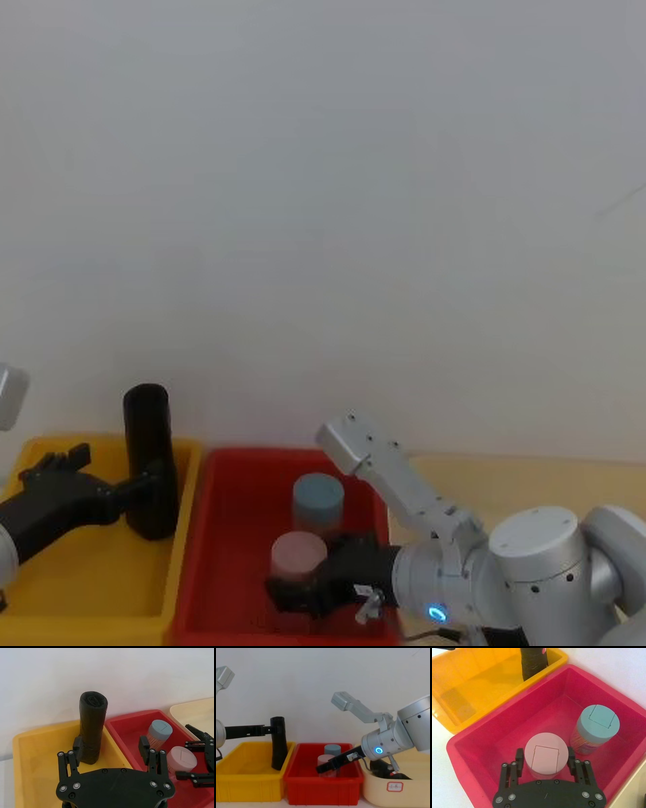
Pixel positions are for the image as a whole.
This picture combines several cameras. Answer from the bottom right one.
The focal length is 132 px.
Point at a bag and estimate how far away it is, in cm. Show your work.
Pixel: (532, 659)
Opposite edges: (521, 664), (547, 662)
Apparent size = √((547 − 521)² + (664 − 662)²) = 26 px
Actual size ≈ 4.8 cm
Depth = focal length × actual size ÷ apparent size = 132 × 4.8 ÷ 26 = 24.4 cm
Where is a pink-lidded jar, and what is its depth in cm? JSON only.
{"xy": [546, 759], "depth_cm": 14.3}
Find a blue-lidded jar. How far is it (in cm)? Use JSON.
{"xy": [596, 729], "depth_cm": 16.0}
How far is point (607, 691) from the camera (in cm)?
21.1
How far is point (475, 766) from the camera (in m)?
0.185
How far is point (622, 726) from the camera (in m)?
0.223
